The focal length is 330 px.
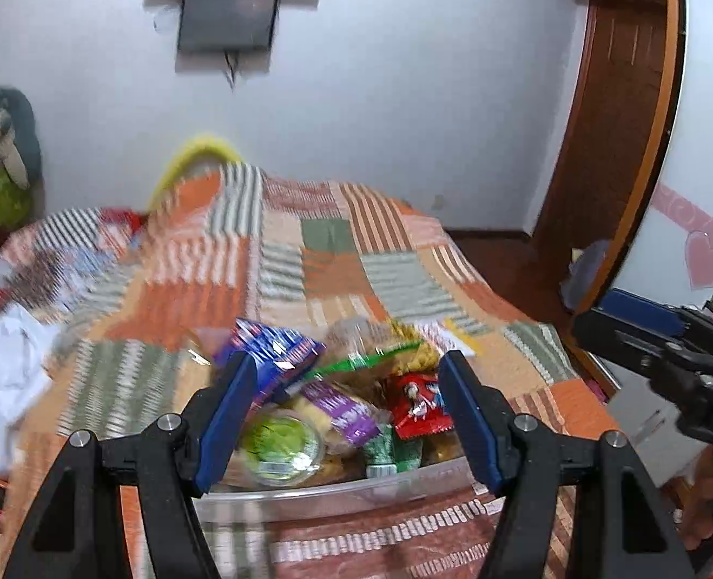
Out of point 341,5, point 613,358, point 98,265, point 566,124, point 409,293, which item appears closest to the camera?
point 613,358

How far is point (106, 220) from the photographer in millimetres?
729

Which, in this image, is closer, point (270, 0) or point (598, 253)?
point (270, 0)

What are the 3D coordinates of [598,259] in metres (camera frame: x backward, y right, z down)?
(-1.394, 1.259, -0.138)

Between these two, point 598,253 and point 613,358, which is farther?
point 598,253

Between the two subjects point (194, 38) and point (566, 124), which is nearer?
point (194, 38)

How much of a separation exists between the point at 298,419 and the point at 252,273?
0.35 metres

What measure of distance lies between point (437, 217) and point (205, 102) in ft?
4.69

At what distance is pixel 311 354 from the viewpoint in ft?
0.74

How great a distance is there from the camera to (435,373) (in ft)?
0.88

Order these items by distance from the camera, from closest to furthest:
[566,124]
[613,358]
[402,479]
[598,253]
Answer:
[613,358] < [402,479] < [598,253] < [566,124]

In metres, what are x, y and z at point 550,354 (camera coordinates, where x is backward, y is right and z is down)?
(-0.386, 0.260, 0.091)

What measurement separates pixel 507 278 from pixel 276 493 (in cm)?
190.0

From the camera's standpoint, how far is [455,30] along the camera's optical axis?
1.23 meters

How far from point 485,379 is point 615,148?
75.23 inches

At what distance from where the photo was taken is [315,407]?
224 mm

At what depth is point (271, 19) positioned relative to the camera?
37.42 inches

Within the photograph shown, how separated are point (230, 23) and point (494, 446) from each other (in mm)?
1445

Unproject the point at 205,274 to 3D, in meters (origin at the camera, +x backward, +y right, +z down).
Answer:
(-0.482, -0.236, -0.021)

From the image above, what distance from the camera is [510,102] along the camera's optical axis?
5.149 feet

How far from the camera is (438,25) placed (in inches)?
46.98

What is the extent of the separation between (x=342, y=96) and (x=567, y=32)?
1634 mm

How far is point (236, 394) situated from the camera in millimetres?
96
